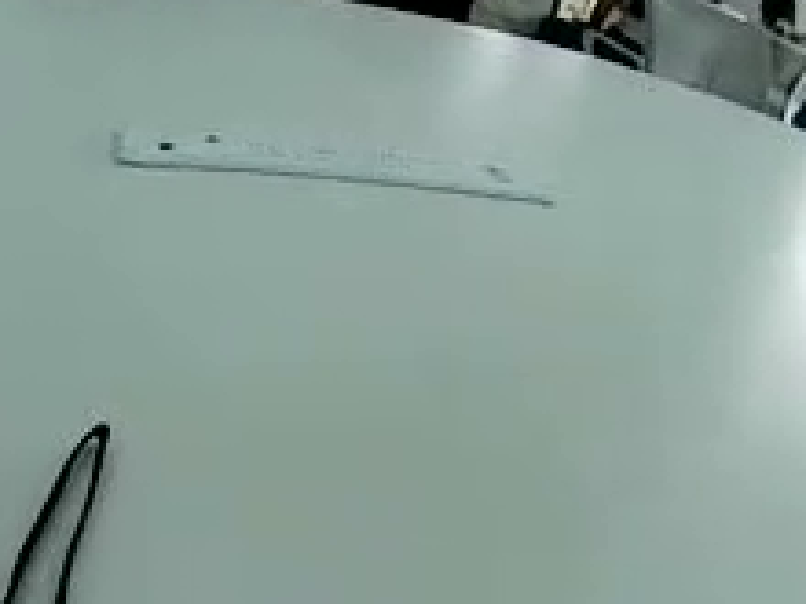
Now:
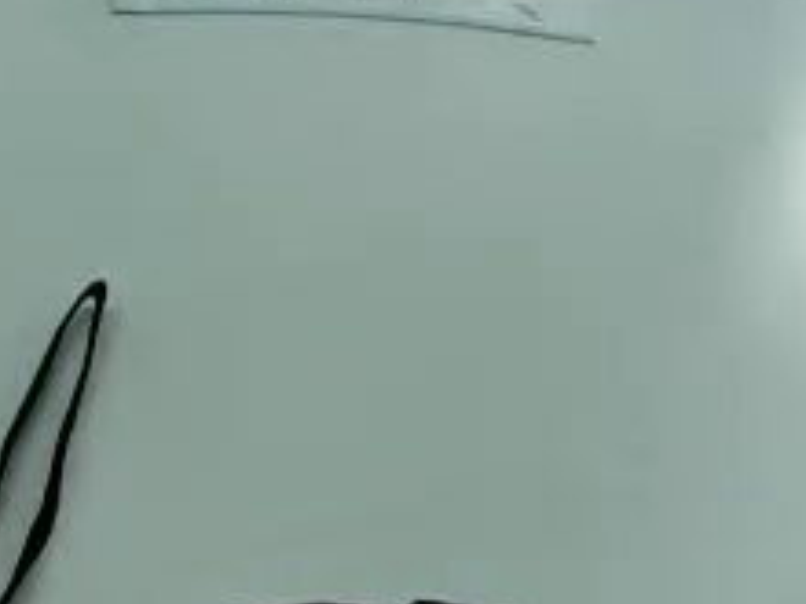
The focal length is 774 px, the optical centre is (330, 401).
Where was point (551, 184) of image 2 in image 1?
[510, 341]
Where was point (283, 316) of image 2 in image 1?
[265, 459]
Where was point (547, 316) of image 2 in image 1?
[499, 463]
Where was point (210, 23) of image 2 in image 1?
[205, 178]
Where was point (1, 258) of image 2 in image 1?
[17, 390]
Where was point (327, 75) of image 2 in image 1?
[312, 233]
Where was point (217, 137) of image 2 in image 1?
[211, 290]
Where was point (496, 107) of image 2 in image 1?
[464, 267]
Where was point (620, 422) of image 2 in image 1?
[560, 557]
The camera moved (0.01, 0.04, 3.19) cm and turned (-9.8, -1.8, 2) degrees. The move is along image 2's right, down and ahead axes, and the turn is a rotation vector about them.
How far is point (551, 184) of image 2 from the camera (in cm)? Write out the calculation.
In image 1: (510, 341)
Lens distortion: too large to triangulate
Estimated depth ≈ 29.8 cm
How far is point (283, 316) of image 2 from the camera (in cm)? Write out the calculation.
In image 1: (265, 459)
Lens distortion: small
Corrected for the turn = (265, 459) rotated by (9.8, 1.8, -2) degrees = (289, 328)
Disparity in y = 328 − 316 = 12 px
Pixels from centre = 328 − 401 = -73 px
Depth = (focal length × move down − pixels from centre × move ahead) / disparity = (774 × 0.04 − (-73) × 3.19) / 12 = (30.96 − (-232.87)) / 12 = 263.83 / 12 = 22.0 cm
